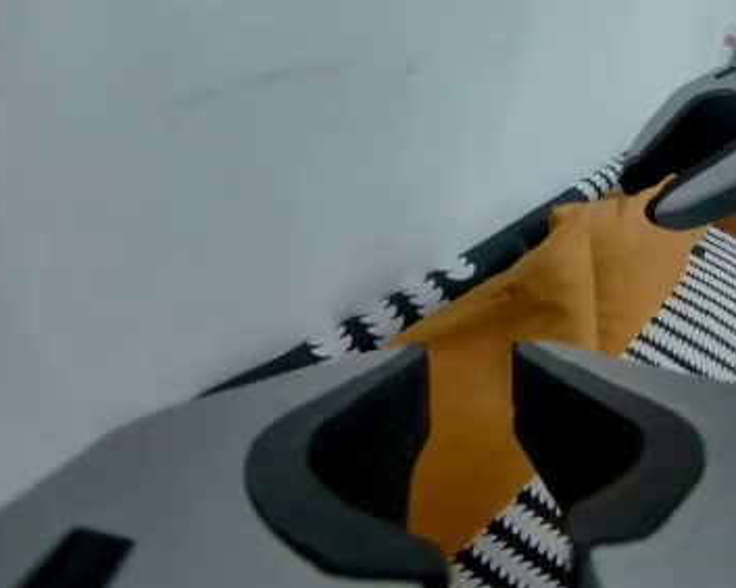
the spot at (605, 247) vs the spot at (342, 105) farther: the spot at (605, 247)
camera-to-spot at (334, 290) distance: 39.7 cm
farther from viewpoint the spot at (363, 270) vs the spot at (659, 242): the spot at (659, 242)
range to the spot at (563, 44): 30.2 cm
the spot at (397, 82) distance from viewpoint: 25.7 cm
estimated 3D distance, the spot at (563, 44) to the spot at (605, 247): 33.9 cm
